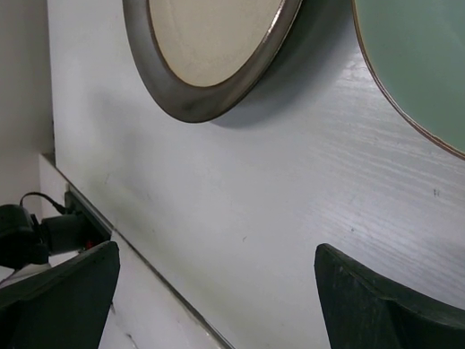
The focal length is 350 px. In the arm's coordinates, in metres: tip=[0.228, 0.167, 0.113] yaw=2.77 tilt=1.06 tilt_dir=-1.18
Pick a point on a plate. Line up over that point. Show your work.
Plate: at (434, 46)
Where the gripper would land: (349, 218)
Offset right in the picture ≈ 0.044 m
Offset up in the picture ≈ 0.087 m
Picture right, in the arm's axes = (cos(yaw), sin(yaw)) = (cos(2.77), sin(2.77)) = (-0.932, 0.363)
Picture up, in the arm's axes = (-sin(yaw), cos(yaw)) = (-0.363, -0.932)
Move = offset right × picture right + offset up × picture up = 0.044 × (-0.932, 0.363) + 0.087 × (-0.363, -0.932) = (-0.073, -0.065) m
Target = tip + move = (0.228, 0.167) + (-0.073, -0.065) = (0.155, 0.102) m
Distance to move = √((-0.073)² + (-0.065)²) = 0.098 m
Lined up before moving (within 0.02 m)? 0.098 ≥ 0.02, so no
